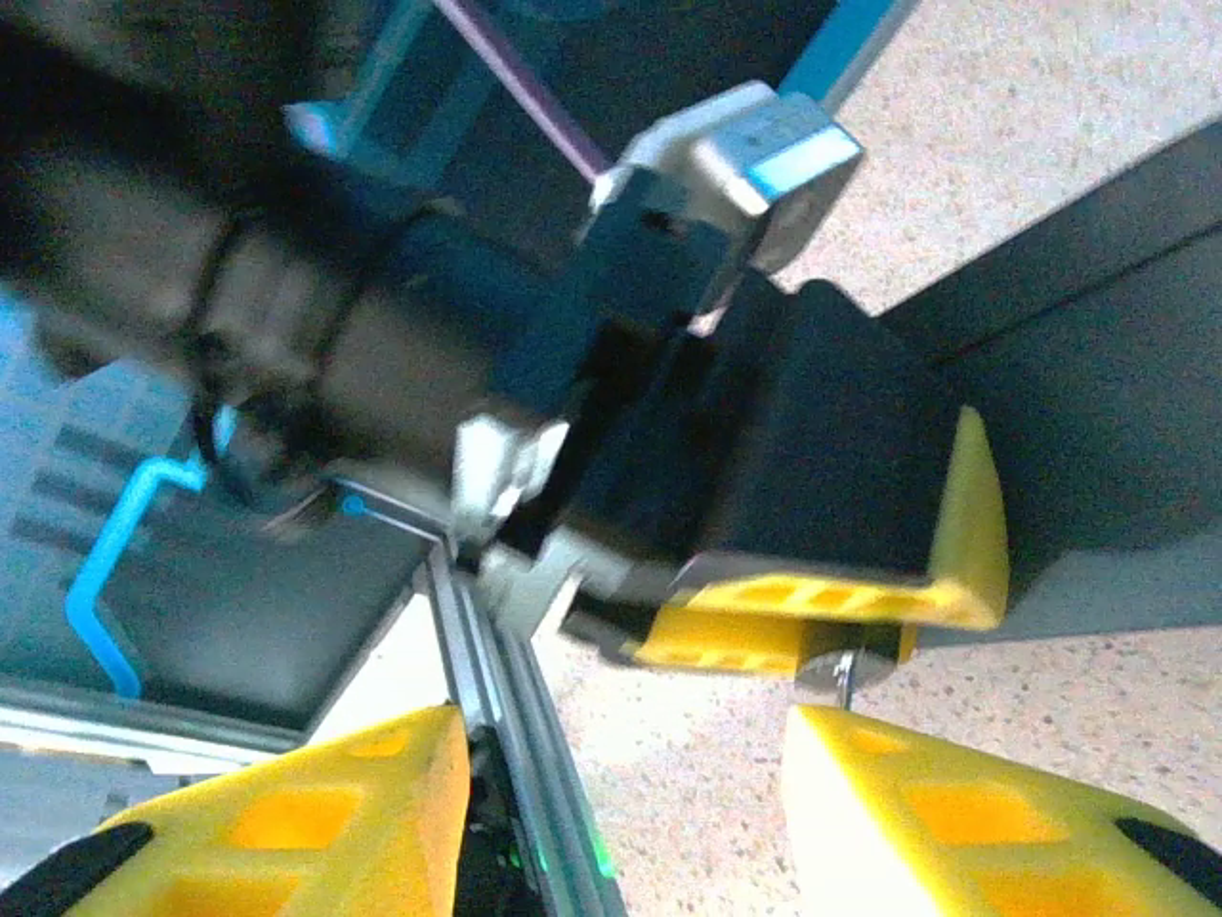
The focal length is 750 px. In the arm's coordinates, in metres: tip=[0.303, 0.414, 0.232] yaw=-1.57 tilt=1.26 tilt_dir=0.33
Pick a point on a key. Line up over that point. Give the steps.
Key: pixel (842, 671)
Spot straight below the gripper: (1168, 913)
Offset right in the image ≈ -0.002 m
Offset up in the image ≈ 0.028 m
Image right, in the arm's axes = (cos(yaw), sin(yaw)) = (cos(-1.57), sin(-1.57)) = (0.001, -1.000)
Image up, in the arm's axes = (-sin(yaw), cos(yaw)) = (1.000, 0.001)
Move = offset right * image right + offset up * image up = -0.002 * (0.001, -1.000) + 0.028 * (1.000, 0.001) = (0.028, 0.002) m
Goal = tip + move = (0.303, 0.414) + (0.028, 0.002) = (0.331, 0.416) m
Distance to move = sqrt(0.028^2 + 0.002^2) = 0.028 m
Lined up before the move (within 0.02 m)? 0.028 >= 0.02, so no
